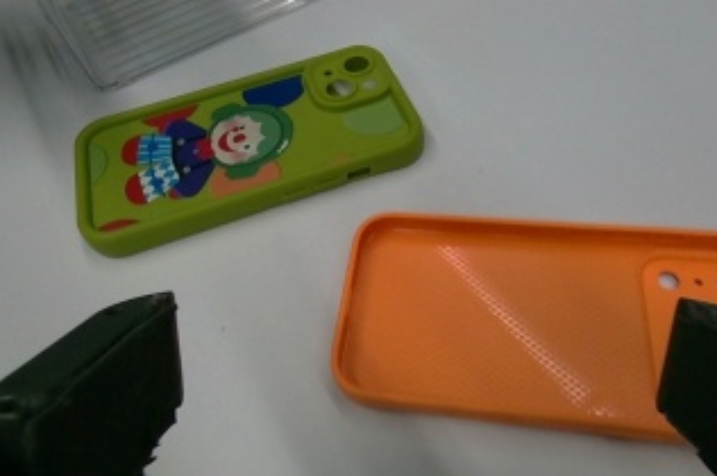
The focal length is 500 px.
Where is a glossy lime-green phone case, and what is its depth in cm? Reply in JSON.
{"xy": [191, 162], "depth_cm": 21.7}
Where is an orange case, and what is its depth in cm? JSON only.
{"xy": [509, 313], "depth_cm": 17.9}
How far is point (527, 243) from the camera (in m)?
0.19
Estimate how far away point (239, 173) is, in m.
0.21
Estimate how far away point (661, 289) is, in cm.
17.9
